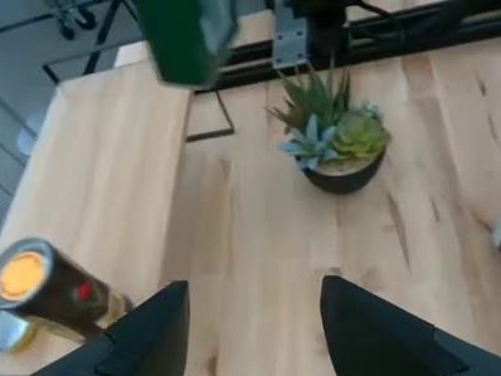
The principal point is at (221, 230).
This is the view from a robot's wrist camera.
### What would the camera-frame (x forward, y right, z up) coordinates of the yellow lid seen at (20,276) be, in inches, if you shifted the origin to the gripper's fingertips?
(5.4, -5.2, -0.3)

